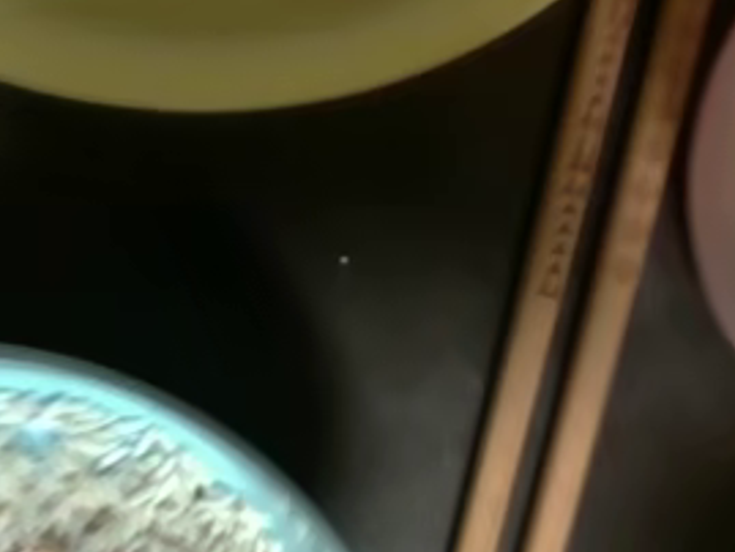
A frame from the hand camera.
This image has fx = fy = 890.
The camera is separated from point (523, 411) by 16.2 centimetres.
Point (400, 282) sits 15.9 centimetres from the camera.
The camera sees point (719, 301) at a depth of 15.9 centimetres.
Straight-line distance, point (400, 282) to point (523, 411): 3.3 centimetres.
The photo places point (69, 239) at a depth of 14.8 centimetres.
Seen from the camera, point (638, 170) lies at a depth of 16.2 centimetres.
